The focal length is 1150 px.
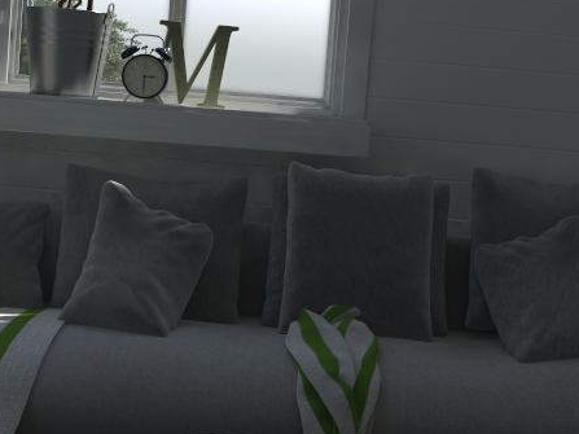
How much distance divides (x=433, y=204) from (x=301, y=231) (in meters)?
0.47

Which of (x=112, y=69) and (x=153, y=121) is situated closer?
(x=153, y=121)

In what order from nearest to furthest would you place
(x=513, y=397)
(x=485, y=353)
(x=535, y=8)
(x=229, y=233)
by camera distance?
(x=513, y=397) → (x=485, y=353) → (x=229, y=233) → (x=535, y=8)

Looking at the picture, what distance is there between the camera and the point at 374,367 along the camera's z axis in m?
3.31

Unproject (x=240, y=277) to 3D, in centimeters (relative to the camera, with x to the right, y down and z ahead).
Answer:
(-17, 21, 400)

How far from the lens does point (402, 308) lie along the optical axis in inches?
147

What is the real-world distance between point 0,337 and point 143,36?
1.46 meters

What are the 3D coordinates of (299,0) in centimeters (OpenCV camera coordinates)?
(4, -83, 439)

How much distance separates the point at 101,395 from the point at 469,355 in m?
1.18

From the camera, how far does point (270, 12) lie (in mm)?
4394

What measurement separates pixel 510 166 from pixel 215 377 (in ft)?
5.60

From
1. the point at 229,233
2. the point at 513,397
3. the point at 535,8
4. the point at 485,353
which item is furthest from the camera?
the point at 535,8

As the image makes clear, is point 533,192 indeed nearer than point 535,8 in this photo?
Yes

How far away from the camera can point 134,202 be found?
3814 mm

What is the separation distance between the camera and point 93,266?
12.1ft

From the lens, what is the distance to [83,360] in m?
3.27

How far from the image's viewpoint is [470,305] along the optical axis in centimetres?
393

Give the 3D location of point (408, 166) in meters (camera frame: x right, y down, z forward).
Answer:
(0.46, -0.19, 4.40)

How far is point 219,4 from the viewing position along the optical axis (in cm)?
439

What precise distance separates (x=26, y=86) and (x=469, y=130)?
1.69 meters

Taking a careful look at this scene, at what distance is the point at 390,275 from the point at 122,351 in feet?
3.04

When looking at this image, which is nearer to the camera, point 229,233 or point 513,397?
point 513,397

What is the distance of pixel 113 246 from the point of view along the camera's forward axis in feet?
12.2
